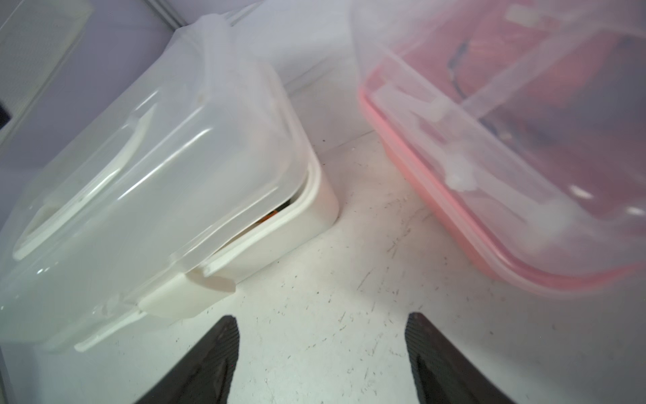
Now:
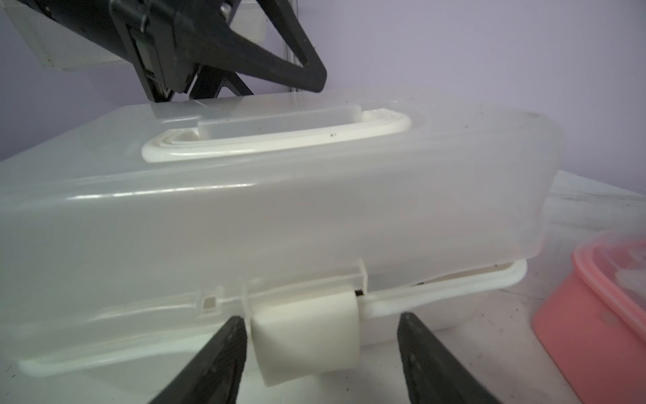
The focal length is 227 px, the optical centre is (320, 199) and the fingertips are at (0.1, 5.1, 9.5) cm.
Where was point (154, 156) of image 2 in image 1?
[19, 255]
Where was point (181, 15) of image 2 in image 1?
out of view
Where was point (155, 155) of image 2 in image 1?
[20, 253]
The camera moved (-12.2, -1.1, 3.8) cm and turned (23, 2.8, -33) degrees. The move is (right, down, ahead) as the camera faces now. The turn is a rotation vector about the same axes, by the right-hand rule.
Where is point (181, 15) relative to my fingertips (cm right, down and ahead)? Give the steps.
Match in image 1: out of view, so can't triangulate
Depth ≈ 10.1 cm
Right of the camera ≈ -6.2 cm
Down from the camera ≈ -7.7 cm
From the fingertips = (right, down, depth) − fingertips = (-6.2, -7.7, 10.1) − (0.1, 5.1, 9.5) = (-6.3, -12.8, 0.6) cm
Between the fingers? no
